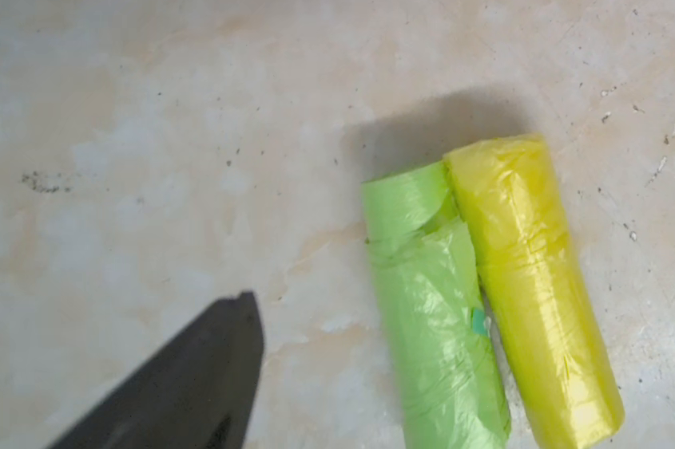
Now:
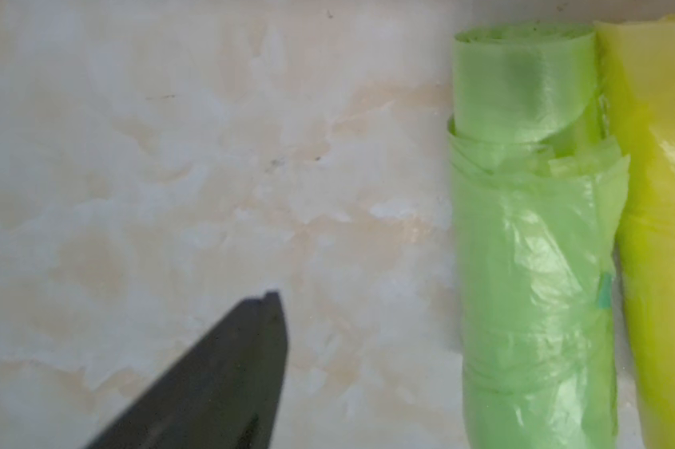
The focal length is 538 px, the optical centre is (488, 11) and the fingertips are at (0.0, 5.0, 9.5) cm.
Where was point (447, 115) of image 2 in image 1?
[364, 238]
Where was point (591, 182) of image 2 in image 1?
[446, 242]
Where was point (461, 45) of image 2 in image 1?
[365, 186]
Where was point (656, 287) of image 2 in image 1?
[506, 308]
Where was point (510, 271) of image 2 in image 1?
[413, 319]
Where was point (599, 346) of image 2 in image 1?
[481, 360]
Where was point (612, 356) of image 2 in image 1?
[496, 370]
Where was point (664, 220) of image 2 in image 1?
[499, 261]
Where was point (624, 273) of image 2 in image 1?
[491, 310]
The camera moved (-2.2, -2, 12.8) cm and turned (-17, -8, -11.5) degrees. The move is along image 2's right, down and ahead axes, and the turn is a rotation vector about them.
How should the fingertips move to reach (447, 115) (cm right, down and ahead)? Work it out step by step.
Match in image 1: (364, 238)
Lens distortion: small, but non-square pixels can throw off triangulation
Estimated depth ≈ 20.0 cm
Right of the camera ≈ -1.5 cm
Down from the camera ≈ 3.6 cm
Offset = (right, down, depth) - fingertips = (-1.5, 3.6, 20.0) - (0.0, 5.0, 9.5) = (-1.5, -1.4, 10.5) cm
If I closed now, would that point be between the fingertips? no
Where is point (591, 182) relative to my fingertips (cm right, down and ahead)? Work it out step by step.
Match in image 1: (446, 242)
Lens distortion: small, but non-square pixels can throw off triangulation
Estimated depth ≈ 14.5 cm
Right of the camera ≈ 2.8 cm
Down from the camera ≈ 4.3 cm
Offset = (right, down, depth) - fingertips = (2.8, 4.3, 14.5) - (0.0, 5.0, 9.5) = (2.8, -0.7, 5.0) cm
If I closed now, would that point be between the fingertips? no
